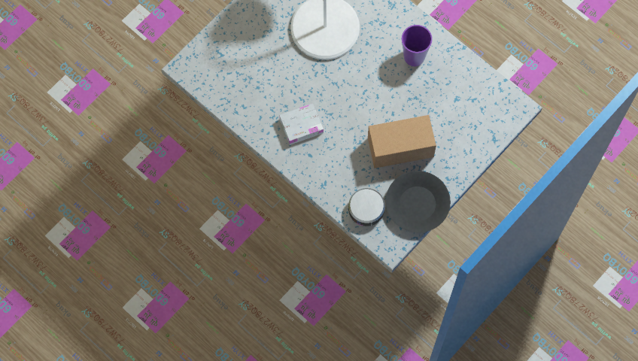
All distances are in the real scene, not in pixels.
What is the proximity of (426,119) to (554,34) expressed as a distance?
3.552 ft

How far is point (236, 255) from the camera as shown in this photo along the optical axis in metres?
4.081

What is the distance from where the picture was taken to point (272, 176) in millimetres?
4155

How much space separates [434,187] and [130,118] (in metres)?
1.196

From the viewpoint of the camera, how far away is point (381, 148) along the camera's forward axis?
3.327m

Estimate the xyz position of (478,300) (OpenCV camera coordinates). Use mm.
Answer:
(379, 286, 3422)

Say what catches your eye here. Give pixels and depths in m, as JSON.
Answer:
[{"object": "can", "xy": [366, 207], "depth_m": 3.331}, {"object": "box", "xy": [401, 141], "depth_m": 3.332}]

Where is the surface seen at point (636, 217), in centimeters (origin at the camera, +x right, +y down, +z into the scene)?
(90.7, 10.6, 410.6)

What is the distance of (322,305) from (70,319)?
0.708m

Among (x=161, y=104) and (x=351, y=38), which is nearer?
(x=351, y=38)

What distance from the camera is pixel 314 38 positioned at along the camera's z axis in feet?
11.436

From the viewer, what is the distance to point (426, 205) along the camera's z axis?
11.036 feet

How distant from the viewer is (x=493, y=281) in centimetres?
339.7

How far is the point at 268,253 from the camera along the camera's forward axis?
4081mm

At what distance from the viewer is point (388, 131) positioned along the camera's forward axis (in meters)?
3.340

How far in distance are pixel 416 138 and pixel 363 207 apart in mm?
204

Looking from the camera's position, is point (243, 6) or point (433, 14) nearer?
point (243, 6)
